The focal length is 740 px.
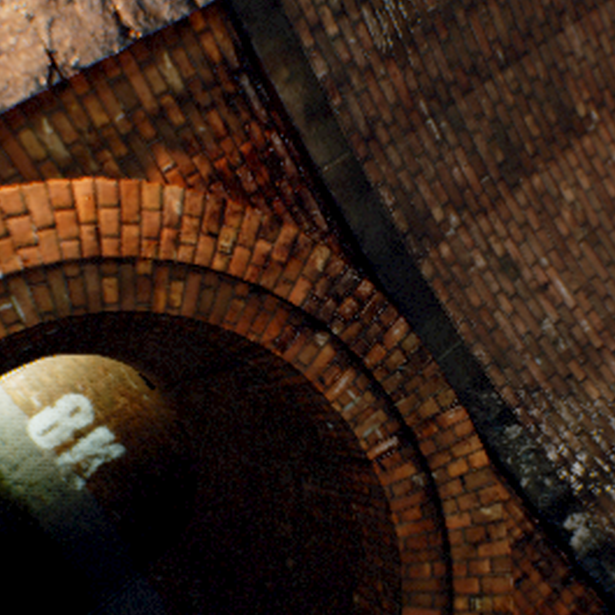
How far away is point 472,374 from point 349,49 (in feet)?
7.05

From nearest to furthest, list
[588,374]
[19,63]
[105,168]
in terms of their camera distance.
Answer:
[19,63] → [105,168] → [588,374]

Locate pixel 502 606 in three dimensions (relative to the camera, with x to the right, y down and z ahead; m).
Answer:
(1.24, 1.89, 4.42)

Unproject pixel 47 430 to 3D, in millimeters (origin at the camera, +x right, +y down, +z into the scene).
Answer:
(-6206, 3074, 18208)

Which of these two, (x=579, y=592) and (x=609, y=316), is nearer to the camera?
(x=579, y=592)

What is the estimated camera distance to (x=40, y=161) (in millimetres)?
3952

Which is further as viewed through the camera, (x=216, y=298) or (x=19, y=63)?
(x=216, y=298)

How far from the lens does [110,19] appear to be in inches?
151

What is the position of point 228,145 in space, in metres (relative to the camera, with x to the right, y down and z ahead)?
(-0.43, -0.89, 4.38)

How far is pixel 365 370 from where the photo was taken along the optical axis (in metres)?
4.62

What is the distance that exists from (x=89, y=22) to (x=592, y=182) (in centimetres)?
356

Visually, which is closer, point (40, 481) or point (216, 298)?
point (216, 298)

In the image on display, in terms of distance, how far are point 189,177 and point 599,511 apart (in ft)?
11.4

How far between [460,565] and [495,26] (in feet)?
11.7

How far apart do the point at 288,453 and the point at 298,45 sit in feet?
18.6

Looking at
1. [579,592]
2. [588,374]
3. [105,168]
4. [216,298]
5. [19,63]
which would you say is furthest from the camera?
[588,374]

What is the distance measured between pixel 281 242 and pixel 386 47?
1.45 metres

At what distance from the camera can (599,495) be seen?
4.92 m

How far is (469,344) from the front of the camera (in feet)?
16.2

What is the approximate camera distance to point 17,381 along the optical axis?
18167 millimetres

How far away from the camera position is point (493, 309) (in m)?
5.04

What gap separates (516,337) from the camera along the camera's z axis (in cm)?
506

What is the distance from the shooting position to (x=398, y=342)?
4.63 meters
